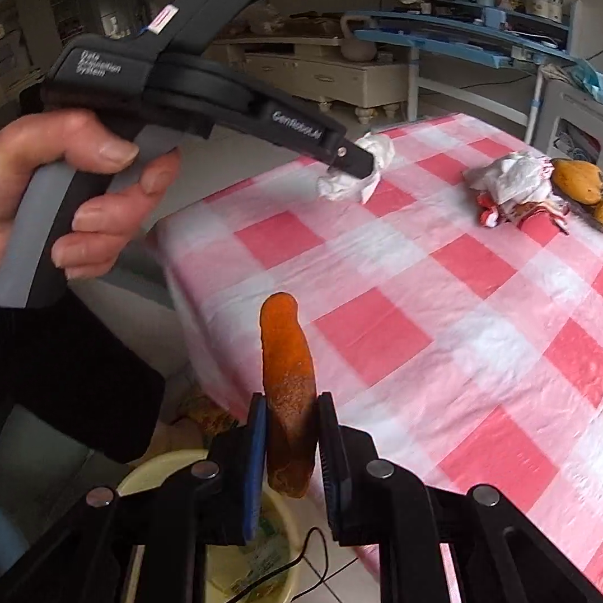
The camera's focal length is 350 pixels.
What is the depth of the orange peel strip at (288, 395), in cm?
11.7
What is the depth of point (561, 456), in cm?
13.8
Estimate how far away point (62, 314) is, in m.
0.31
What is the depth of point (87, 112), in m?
0.09
